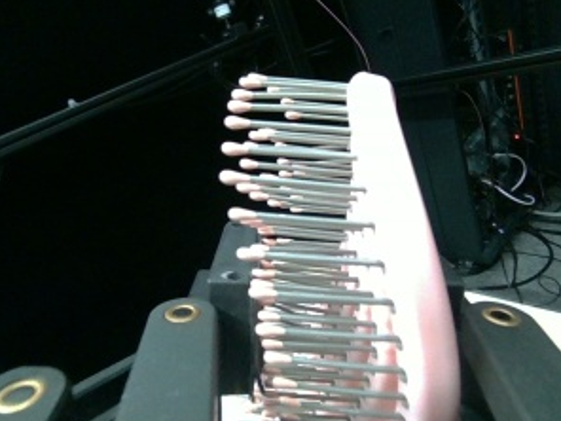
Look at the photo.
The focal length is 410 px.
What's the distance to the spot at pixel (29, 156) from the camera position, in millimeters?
908 millimeters
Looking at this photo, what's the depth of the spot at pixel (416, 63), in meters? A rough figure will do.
1.13 meters
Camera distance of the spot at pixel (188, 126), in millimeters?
1123 millimeters
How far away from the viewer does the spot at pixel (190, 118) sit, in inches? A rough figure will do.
44 inches
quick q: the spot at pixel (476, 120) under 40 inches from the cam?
No
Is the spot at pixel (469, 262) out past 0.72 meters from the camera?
Yes
